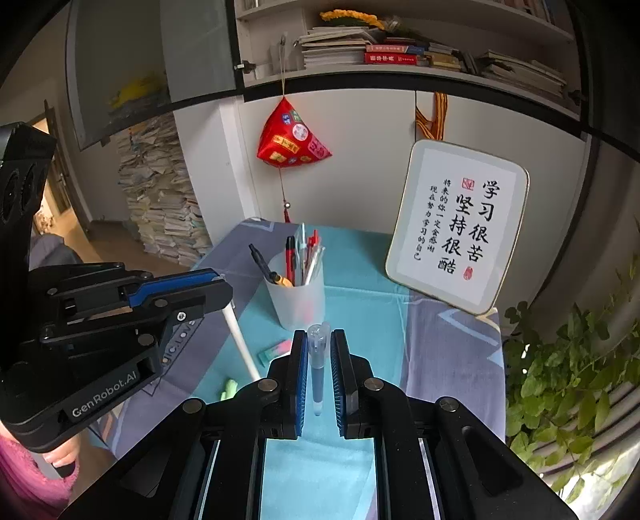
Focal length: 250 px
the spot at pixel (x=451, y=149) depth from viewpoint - 12 in.
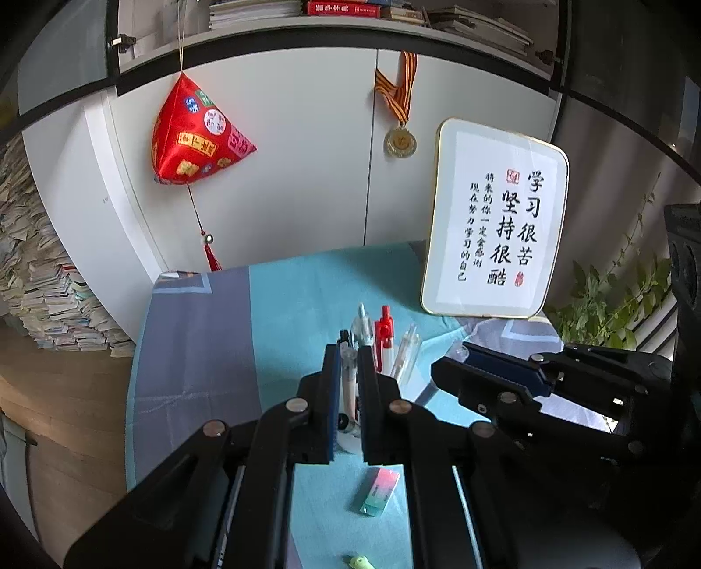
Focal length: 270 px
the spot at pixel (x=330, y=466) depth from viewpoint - 8 in.
